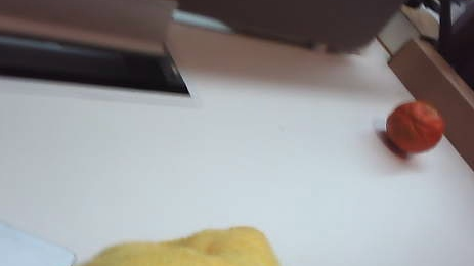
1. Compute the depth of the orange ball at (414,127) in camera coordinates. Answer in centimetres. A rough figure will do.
68 centimetres
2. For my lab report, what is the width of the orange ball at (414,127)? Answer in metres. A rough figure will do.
0.07 metres
